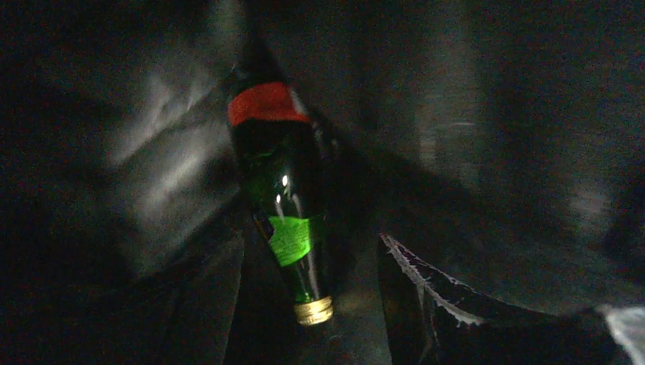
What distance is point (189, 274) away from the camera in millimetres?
94

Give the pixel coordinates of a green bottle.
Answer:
[285, 198]

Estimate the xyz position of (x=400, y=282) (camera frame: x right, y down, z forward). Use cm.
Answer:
(2.3, 3.1, 10.3)

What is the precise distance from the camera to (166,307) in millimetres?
77

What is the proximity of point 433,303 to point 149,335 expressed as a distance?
0.063m

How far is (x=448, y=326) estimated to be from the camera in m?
0.065

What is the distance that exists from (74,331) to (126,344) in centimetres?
1.5

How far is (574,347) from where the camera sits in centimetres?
3.7

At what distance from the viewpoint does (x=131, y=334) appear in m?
0.061

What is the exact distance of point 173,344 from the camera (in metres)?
0.081

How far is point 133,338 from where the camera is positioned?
0.200 feet

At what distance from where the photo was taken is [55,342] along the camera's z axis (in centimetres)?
4.8

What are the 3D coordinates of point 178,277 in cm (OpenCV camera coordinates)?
(-4.3, 2.6, 9.3)
